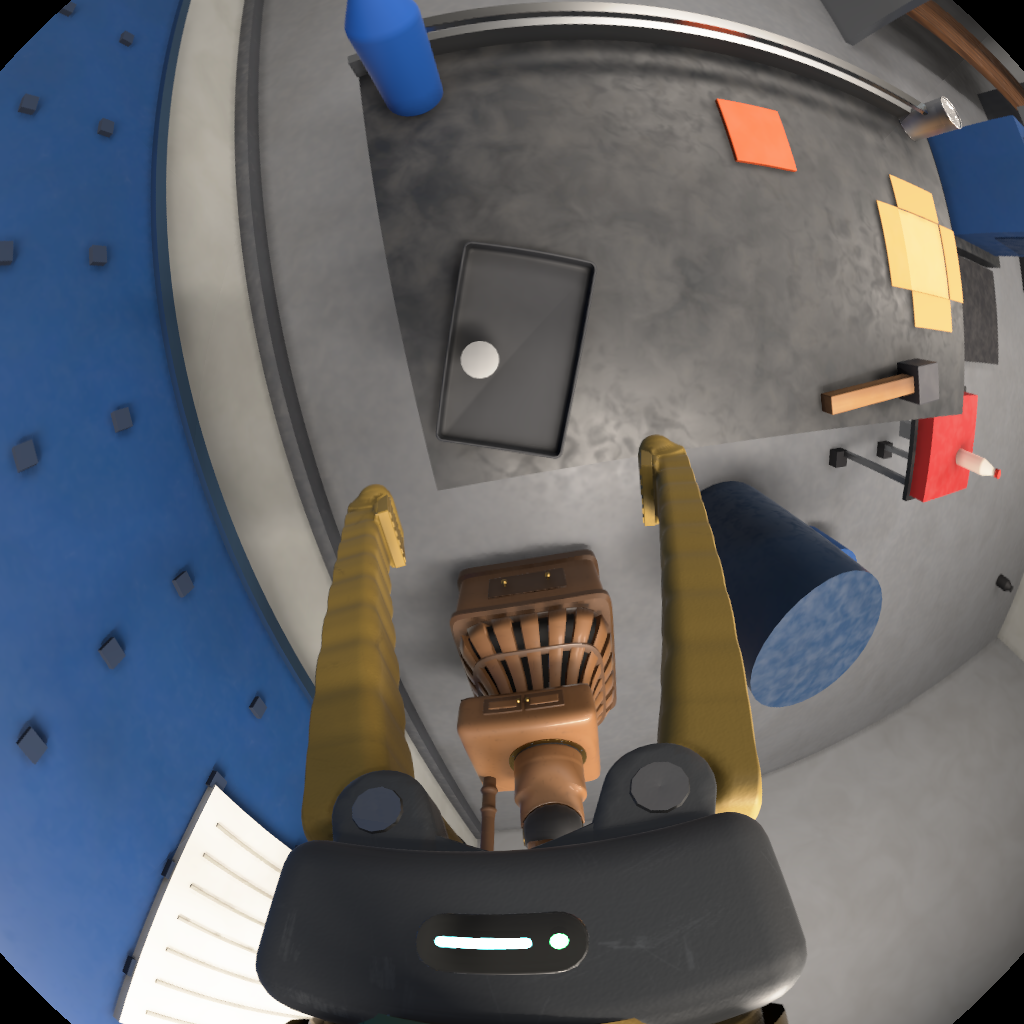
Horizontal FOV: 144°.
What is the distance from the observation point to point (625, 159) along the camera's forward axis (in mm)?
326

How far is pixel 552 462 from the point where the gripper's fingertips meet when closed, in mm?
241

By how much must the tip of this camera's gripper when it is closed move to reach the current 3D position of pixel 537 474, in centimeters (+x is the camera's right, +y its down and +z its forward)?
(8.5, -11.7, 116.6)

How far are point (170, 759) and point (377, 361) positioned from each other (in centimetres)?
125.6

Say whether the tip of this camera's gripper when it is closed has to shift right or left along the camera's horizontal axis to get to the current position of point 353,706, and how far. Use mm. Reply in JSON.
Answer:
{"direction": "left", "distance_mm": 39}

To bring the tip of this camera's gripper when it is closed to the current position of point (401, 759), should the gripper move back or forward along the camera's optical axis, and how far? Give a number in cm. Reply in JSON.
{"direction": "back", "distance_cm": 15.3}

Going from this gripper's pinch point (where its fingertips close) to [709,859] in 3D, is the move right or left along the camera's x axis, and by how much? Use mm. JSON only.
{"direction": "right", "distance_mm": 20}

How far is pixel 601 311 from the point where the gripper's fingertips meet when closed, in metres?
0.282

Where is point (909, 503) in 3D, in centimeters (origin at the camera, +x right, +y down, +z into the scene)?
(213.0, -4.6, 144.0)

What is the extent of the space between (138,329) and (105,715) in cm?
75.5

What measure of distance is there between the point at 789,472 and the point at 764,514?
46.6 centimetres

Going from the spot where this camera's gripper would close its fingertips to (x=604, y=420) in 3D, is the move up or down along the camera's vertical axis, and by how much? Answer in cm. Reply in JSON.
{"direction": "up", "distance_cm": 9.2}

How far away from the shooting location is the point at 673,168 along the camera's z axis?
0.327m

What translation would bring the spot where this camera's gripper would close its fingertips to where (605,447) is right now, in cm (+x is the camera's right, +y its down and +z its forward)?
(10.6, -6.2, 22.6)

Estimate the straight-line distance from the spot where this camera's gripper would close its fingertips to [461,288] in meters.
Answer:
0.278

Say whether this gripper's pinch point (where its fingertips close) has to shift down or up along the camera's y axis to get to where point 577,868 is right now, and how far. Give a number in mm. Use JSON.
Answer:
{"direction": "down", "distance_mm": 54}

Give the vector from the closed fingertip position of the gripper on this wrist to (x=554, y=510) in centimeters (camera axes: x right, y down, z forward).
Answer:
(14.9, 0.7, 121.7)

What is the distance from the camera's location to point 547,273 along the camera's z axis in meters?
0.382

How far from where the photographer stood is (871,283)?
14.02 inches

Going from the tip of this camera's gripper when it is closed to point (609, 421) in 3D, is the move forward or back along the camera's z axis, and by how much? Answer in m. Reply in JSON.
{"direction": "forward", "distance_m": 0.214}
